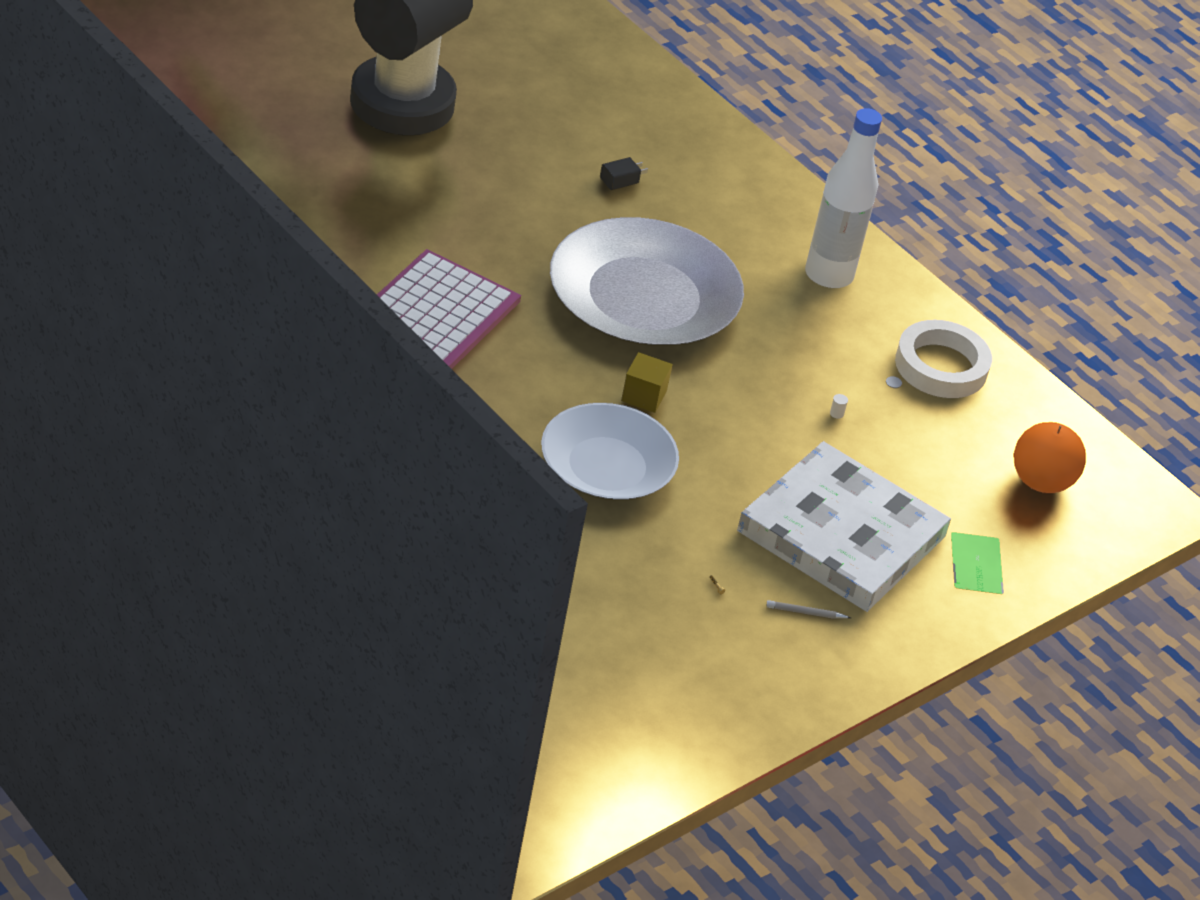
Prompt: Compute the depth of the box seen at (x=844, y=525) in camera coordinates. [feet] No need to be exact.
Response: Approx. 10 feet.

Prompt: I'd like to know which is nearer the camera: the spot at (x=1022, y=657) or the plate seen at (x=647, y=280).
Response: The plate seen at (x=647, y=280).

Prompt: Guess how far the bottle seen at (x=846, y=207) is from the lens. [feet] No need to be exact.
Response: Approx. 11 feet.

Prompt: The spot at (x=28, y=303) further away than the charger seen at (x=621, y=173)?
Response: No.

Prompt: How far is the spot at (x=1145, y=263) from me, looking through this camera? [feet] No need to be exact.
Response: Approx. 15 feet.

